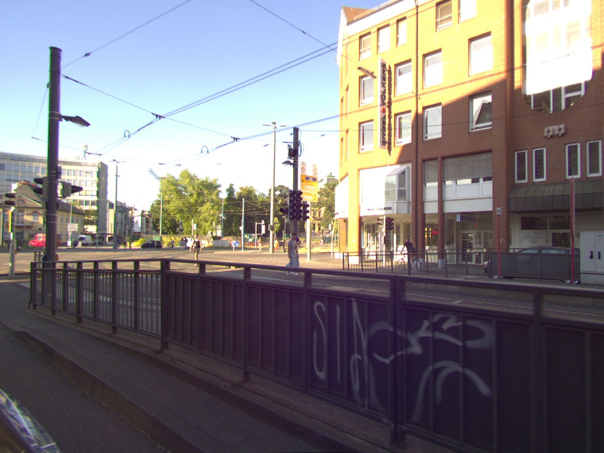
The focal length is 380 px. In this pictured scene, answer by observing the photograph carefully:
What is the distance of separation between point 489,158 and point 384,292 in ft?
44.3

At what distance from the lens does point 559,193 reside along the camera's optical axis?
1835cm

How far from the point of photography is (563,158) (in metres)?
18.9

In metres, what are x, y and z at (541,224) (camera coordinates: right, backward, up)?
(14.52, -22.29, 0.12)

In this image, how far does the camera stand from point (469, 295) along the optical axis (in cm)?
1003

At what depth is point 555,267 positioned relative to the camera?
10.6 metres

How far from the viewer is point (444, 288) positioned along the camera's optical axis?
1053cm

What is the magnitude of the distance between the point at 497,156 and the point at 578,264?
37.5ft

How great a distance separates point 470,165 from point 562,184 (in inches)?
182

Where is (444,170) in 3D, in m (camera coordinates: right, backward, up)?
(8.60, -22.34, 3.27)

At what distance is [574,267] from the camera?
10103 mm

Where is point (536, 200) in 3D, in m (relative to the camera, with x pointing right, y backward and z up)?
(12.04, -18.86, 1.31)

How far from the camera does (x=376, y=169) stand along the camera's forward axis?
84.1ft

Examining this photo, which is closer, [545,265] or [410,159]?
[545,265]

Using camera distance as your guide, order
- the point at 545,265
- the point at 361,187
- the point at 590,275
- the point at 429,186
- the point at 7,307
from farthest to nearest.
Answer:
the point at 361,187 → the point at 429,186 → the point at 545,265 → the point at 590,275 → the point at 7,307

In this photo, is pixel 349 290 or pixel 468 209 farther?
pixel 468 209

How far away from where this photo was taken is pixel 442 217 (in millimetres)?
22365

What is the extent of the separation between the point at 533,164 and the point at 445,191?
478 cm

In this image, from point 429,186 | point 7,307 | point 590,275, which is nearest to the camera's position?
point 7,307

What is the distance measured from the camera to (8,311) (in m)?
8.06

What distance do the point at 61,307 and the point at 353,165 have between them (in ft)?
69.9

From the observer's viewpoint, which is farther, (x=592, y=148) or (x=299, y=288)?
(x=592, y=148)

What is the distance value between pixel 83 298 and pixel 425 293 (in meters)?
9.22
